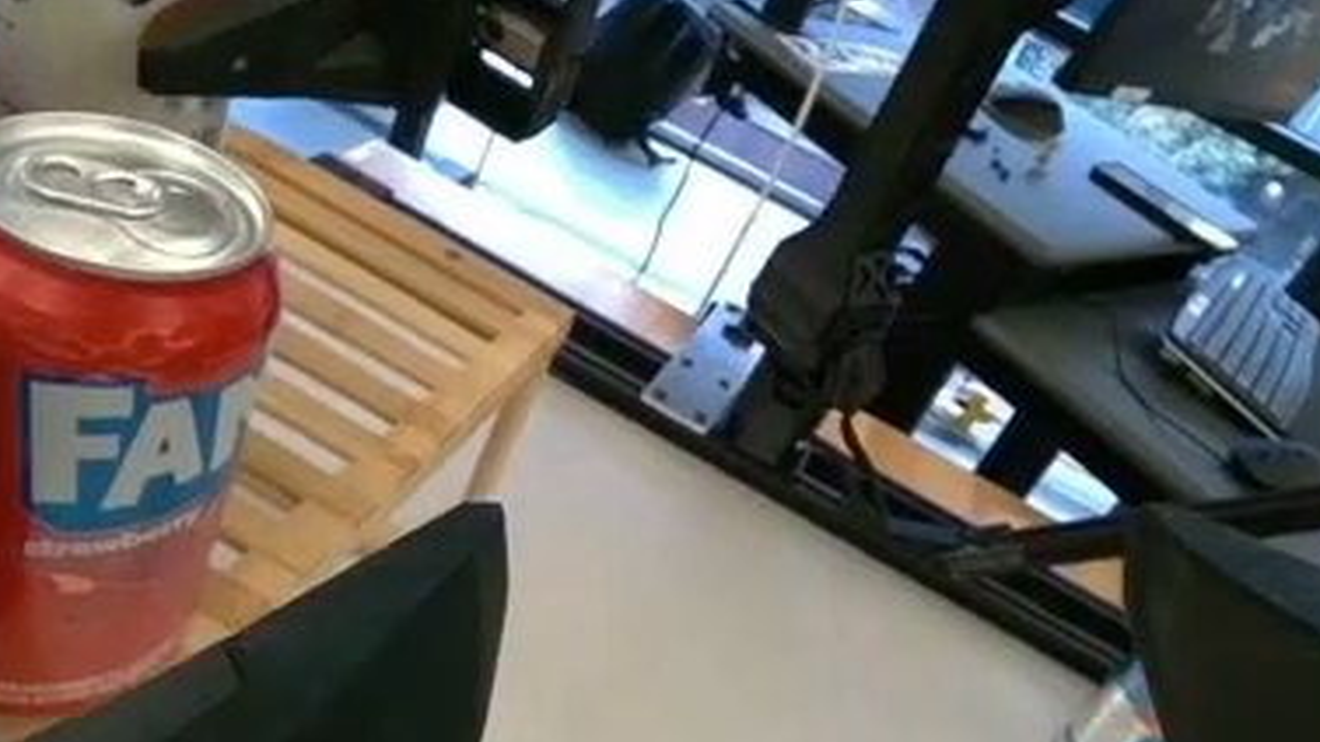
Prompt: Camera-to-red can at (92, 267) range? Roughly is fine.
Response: Around 19 centimeters.

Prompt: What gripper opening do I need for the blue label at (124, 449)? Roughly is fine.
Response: Around 4 centimeters.

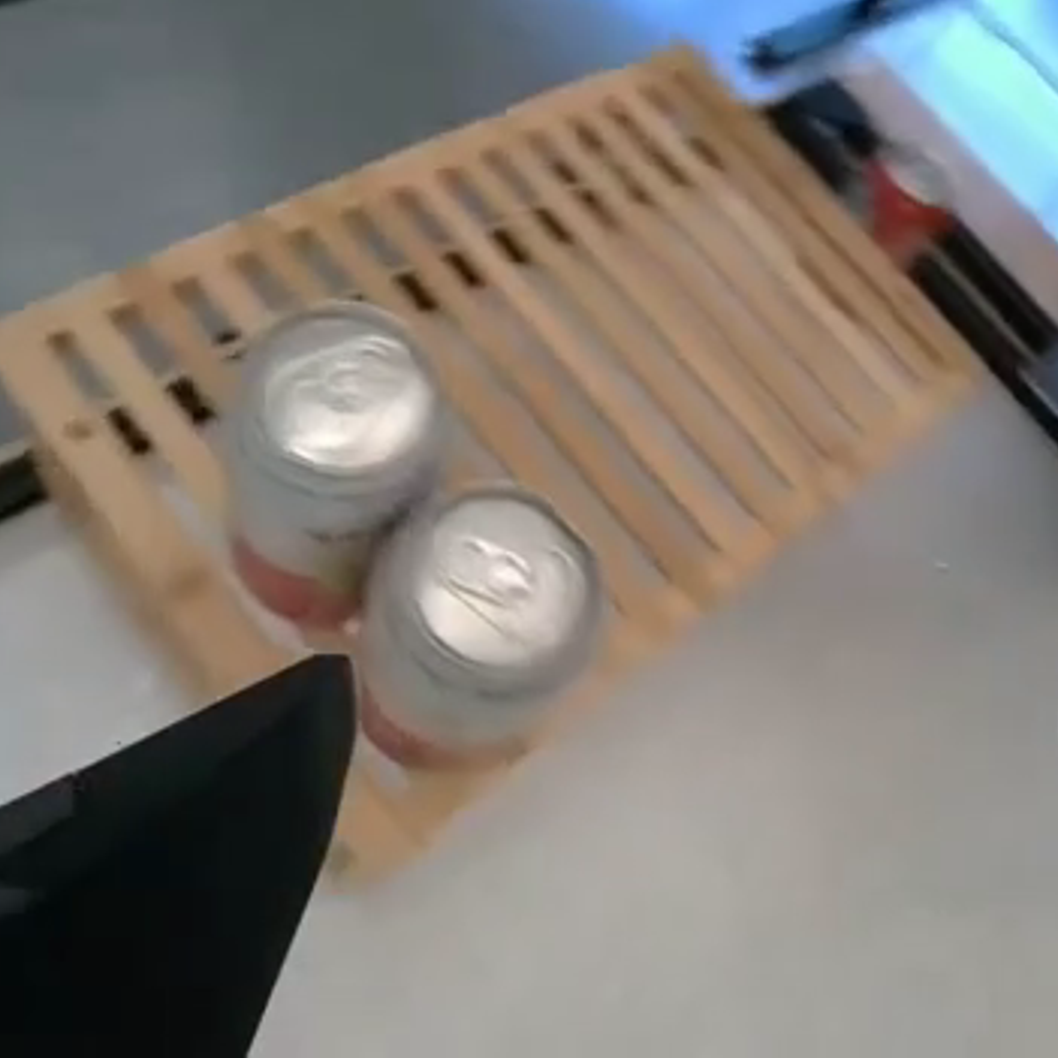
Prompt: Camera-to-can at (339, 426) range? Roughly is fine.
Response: Around 26 centimeters.

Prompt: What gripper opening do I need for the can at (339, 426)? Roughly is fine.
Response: Around 5 centimeters.

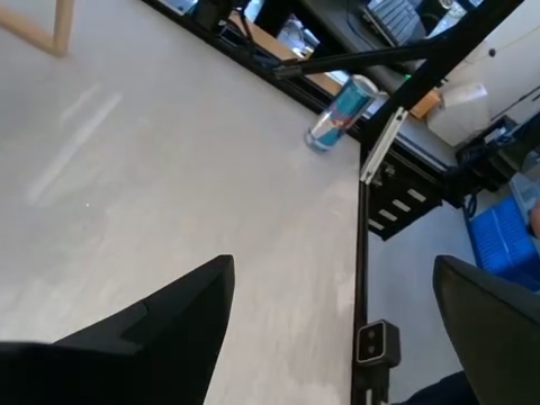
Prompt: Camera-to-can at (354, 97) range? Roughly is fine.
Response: Around 56 centimeters.

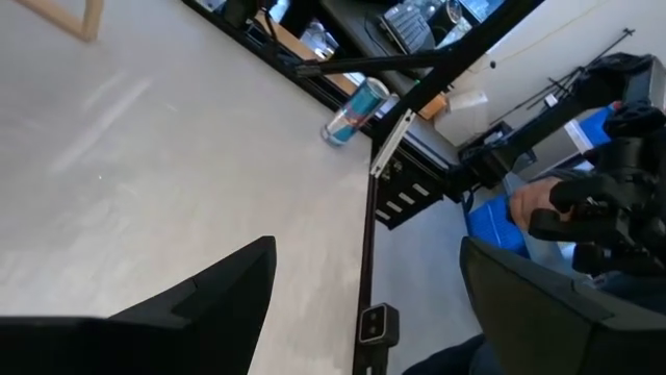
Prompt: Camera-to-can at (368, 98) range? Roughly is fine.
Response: Around 56 centimeters.

